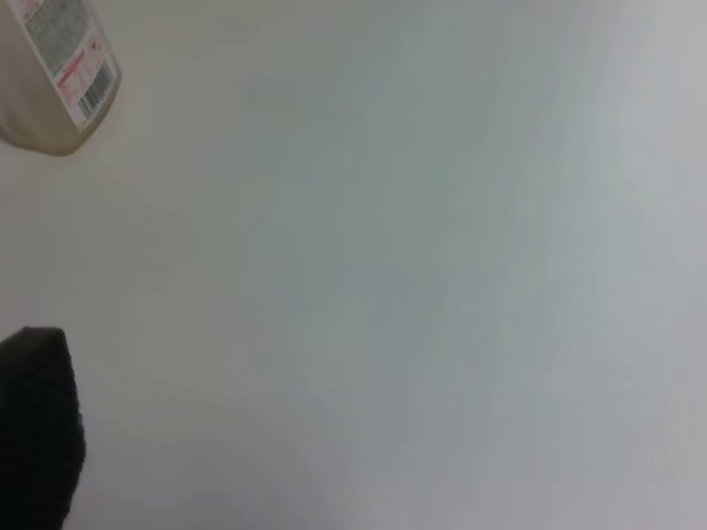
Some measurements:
Q1. The bottle seen at (40, 64): left or right of the hand?
A1. left

Q2. How far is the bottle seen at (40, 64) beyond where the jaws currently end, along the gripper axis?
A2. 11.0 inches

